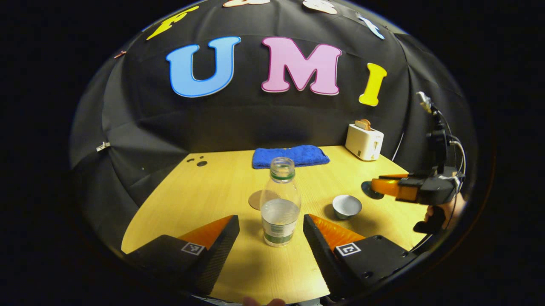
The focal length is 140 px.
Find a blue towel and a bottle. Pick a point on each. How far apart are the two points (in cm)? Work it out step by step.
Blue towel: at (307, 155), depth ~ 58.6 cm
Bottle: at (281, 204), depth ~ 16.3 cm
Offset across the image ~ 14.9 cm
Depth offset = 58.6 - 16.3 = 42.3 cm
Distance = sqrt(offset across the image**2 + depth offset**2) = sqrt(14.9**2 + 42.3**2) = 44.8 cm
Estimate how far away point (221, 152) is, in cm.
67.2
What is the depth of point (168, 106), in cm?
44.1
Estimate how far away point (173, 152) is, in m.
0.580
